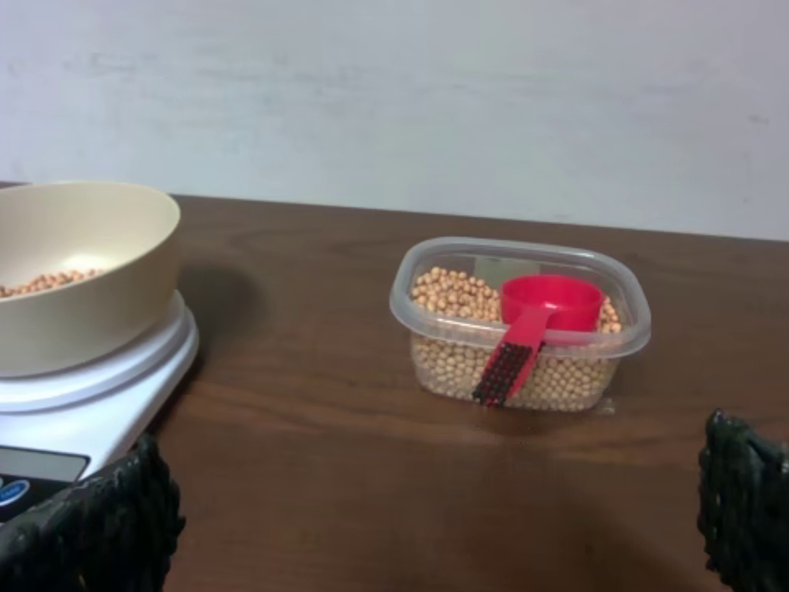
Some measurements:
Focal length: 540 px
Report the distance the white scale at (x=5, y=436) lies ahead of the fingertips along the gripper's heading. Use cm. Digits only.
15.3
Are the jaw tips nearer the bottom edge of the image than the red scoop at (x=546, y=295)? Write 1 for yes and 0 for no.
1
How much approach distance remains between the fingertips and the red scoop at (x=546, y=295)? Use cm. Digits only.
25.7
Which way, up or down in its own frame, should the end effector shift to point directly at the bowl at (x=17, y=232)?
down
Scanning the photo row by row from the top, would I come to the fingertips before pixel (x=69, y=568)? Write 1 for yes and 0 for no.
1
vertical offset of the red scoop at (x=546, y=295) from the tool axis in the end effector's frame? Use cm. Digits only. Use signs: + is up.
-8.0
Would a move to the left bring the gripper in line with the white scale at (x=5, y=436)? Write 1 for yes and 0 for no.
1
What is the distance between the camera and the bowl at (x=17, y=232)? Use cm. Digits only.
36.8
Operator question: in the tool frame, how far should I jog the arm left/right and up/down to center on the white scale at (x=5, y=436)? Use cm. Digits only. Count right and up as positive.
-22.5, -11.7
